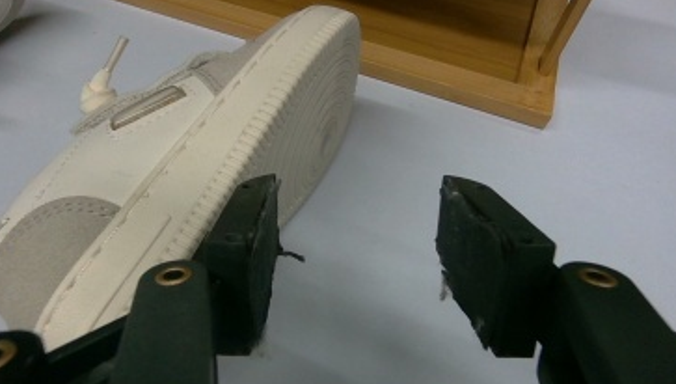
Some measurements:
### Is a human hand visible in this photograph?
No, there is no human hand in view.

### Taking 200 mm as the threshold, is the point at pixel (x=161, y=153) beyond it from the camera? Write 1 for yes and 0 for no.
0

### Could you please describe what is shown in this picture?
The jaws of a dark gripper are open above a pale surface, with a cream and grey shoe lying on its side and a wooden object behind it.

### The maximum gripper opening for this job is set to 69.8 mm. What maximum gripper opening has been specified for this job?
69.8 mm

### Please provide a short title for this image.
Gripper Beside a Cream Shoe

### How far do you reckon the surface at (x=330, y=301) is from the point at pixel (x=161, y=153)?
82 mm

